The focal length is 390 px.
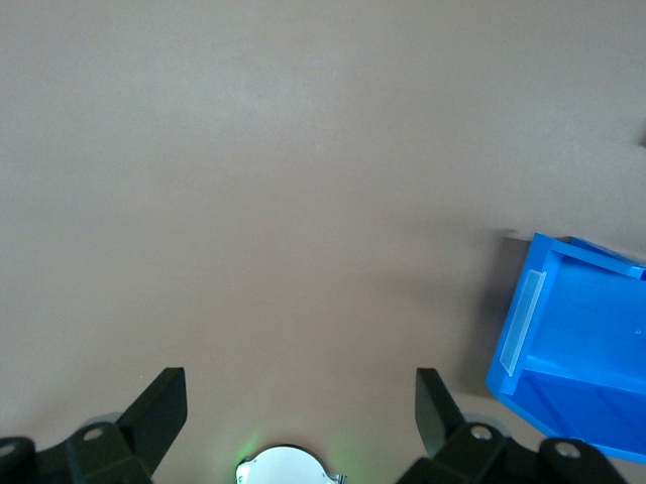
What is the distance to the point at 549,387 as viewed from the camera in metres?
0.59

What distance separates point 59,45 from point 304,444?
0.75 metres

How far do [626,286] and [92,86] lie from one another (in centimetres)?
84.7

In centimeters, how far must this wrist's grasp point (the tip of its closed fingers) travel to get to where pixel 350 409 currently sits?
54.9

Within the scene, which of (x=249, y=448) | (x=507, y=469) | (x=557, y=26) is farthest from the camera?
(x=249, y=448)

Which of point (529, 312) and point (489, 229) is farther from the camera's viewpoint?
point (489, 229)

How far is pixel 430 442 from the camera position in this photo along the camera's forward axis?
13.0cm

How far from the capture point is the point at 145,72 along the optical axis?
57.0cm

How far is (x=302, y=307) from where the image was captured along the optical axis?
63.1 centimetres

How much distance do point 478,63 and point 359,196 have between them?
23.9 cm

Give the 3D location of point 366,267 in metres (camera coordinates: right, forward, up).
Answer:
(0.063, 0.605, -0.033)

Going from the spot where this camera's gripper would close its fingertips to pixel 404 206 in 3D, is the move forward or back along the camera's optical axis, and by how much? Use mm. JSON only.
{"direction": "forward", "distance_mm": 413}

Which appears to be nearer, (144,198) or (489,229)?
(489,229)

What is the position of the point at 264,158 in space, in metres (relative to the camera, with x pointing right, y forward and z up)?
(-0.091, 0.582, 0.130)

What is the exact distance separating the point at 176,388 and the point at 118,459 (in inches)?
1.94

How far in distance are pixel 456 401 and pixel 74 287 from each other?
0.67 metres

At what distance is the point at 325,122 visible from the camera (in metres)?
0.56

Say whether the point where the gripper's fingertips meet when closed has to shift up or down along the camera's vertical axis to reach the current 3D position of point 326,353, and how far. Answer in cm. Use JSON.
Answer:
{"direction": "down", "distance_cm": 11.5}

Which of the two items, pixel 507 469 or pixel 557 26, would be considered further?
pixel 557 26

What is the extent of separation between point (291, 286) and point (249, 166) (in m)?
0.20

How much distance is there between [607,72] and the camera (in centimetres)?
51.0

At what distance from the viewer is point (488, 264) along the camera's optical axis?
0.58 meters

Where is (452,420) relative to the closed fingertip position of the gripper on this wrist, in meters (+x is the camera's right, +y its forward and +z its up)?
(0.048, -0.049, 0.010)

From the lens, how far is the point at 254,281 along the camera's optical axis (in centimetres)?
62.9

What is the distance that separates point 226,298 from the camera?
641 millimetres

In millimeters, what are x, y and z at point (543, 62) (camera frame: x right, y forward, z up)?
(289, 514, 245)

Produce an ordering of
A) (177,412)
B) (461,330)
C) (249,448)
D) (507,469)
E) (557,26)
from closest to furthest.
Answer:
1. (507,469)
2. (177,412)
3. (557,26)
4. (461,330)
5. (249,448)
